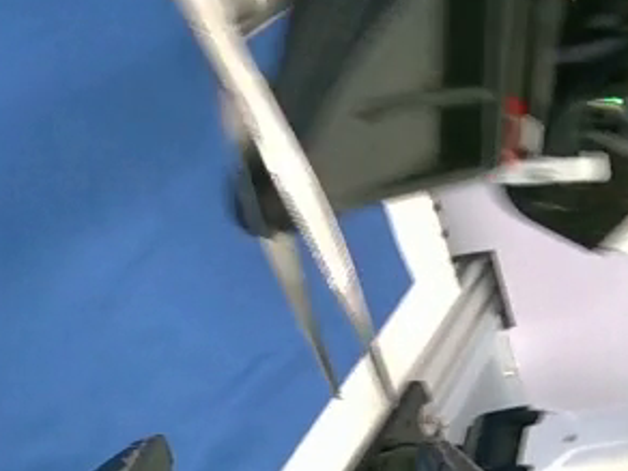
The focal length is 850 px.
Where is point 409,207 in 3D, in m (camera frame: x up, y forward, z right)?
(0.023, 0.763, 0.085)

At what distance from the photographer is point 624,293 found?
2.735 feet

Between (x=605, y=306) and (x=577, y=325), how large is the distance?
3.8 cm

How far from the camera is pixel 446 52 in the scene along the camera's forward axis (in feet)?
0.789

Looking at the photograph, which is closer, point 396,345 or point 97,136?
point 97,136

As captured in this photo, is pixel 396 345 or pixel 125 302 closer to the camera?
pixel 125 302

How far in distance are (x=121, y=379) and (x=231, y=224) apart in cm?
13.7

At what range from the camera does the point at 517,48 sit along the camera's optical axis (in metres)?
0.245

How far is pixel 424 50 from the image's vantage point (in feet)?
0.766

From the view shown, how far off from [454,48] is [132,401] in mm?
291

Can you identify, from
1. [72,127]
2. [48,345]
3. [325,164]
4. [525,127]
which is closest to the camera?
[325,164]

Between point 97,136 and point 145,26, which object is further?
point 145,26

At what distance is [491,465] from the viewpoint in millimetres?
585

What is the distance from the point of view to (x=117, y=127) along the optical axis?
0.478 metres

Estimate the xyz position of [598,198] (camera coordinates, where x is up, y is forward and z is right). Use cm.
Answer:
(1.4, 33.7, 11.3)

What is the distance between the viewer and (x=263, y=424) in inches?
21.43

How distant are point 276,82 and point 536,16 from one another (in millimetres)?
81

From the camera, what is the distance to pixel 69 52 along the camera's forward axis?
45.9cm

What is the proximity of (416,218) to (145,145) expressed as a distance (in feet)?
1.109

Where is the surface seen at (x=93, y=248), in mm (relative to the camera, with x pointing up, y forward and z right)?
(-8, 450, -116)

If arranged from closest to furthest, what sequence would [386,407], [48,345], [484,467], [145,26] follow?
[48,345] → [145,26] → [484,467] → [386,407]

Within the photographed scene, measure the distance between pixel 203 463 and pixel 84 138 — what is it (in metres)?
0.196

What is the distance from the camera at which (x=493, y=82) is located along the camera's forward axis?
9.39 inches
